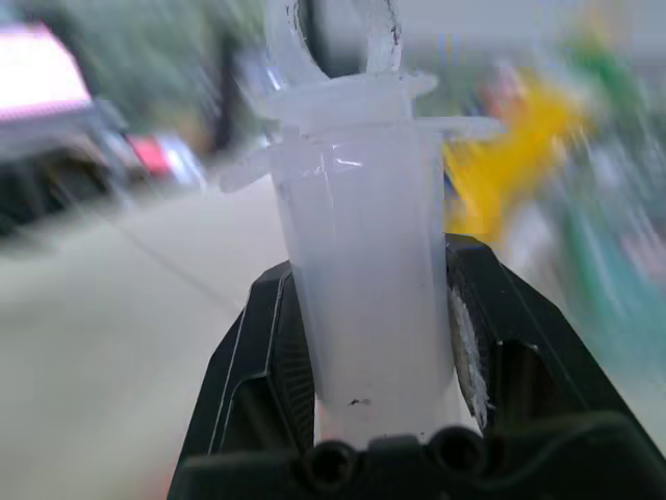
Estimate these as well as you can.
Quick one: depth of the point at (314, 200) in inches? Format: JSON
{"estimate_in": 3.0}
Give me the range from the camera to the point at (328, 150). Use inches. Format: JSON
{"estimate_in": 2.9}
How far is the point at (220, 361) from where the picture was taken in inches? Format: JSON
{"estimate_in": 2.6}
Can you measure the point at (328, 150) to the point at (296, 336) in inches? Format: JSON
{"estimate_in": 1.4}
Estimate the camera's range to the point at (369, 289). Use inches. Format: JSON
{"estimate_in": 3.1}
I want to know how far the point at (326, 185) is from the camera. Use inches. Format: JSON
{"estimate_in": 2.9}
